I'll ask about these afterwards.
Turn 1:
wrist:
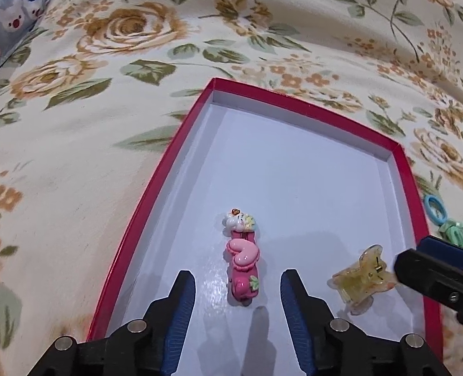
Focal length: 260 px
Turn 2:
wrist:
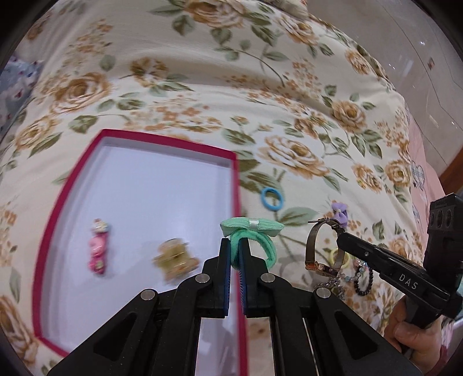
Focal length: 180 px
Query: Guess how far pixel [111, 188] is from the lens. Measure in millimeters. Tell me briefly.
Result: Roughly 196 mm from the viewpoint.
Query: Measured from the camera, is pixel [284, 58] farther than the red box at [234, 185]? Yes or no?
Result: Yes.
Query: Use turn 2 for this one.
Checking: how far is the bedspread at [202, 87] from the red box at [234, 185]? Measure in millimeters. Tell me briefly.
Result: Straight line: 339 mm.
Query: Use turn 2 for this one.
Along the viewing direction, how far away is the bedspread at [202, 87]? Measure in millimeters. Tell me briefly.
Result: Looks like 416 mm.
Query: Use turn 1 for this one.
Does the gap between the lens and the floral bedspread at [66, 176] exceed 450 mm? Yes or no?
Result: No.
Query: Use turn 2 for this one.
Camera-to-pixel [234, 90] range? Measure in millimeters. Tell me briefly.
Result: Maybe 445 mm.
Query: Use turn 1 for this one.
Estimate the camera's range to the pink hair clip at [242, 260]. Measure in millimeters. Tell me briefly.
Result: Somewhere near 155 mm.
